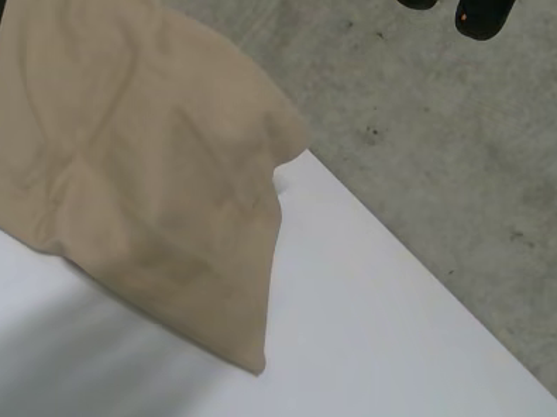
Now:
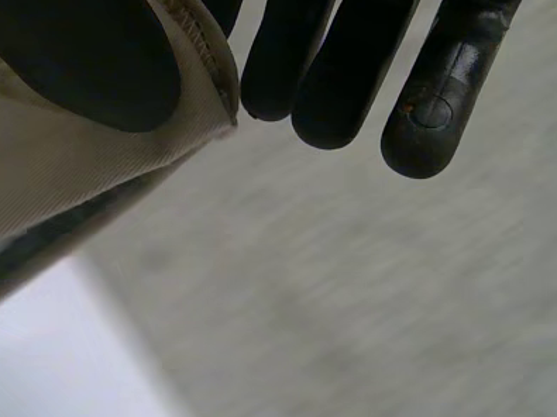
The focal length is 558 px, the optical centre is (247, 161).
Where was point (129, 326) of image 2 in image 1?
[355, 193]
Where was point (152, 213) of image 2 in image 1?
[360, 99]
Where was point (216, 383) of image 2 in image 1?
[437, 227]
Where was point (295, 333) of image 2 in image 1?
[502, 177]
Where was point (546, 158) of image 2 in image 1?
out of view
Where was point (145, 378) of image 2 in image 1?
[379, 230]
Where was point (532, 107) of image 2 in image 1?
out of view
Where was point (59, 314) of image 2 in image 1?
[309, 188]
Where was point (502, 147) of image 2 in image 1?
out of view
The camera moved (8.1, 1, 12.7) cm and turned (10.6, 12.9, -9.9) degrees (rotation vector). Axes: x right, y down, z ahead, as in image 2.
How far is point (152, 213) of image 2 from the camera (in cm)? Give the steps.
In image 1: (360, 99)
Lens distortion: small
With the camera's turn undone = (360, 99) rotated by (-10.6, -12.9, 9.9) degrees = (233, 212)
Disparity in x = 233 − 152 = 81 px
Pixels from centre = 233 − 247 = -14 px
Depth = (focal length × move right − pixels from centre × move ahead) / disparity = (558 × 8.1 − (-14) × 12.7) / 81 = (4519.8 − (-177.8)) / 81 = 4697.6 / 81 = 58.0 cm
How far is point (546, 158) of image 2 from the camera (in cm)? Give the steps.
In image 1: out of view, so can't triangulate
Estimated depth ≈ 49.0 cm
